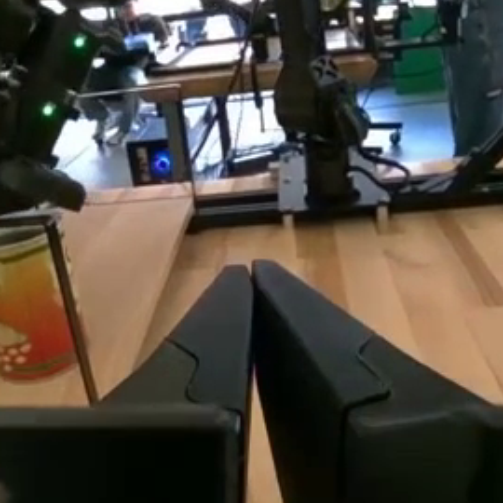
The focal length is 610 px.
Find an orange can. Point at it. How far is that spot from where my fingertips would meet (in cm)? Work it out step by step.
Where the fingertips would meet: pixel (246, 288), depth ≈ 11.0 cm
Orange can: pixel (8, 254), depth ≈ 36.9 cm
Ahead = object depth - fingertip depth = 36.9 - 11.0 = 25.9 cm
Right of the fingertips ≈ -12.1 cm
Down from the fingertips ≈ 2.5 cm
Straight-line distance = √(ahead² + right² + down²) = √(25.9² + (-12.1)² + 2.5²) = 28.7 cm
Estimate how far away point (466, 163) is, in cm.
68.7
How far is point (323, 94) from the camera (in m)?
0.659
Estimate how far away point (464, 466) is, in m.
0.039
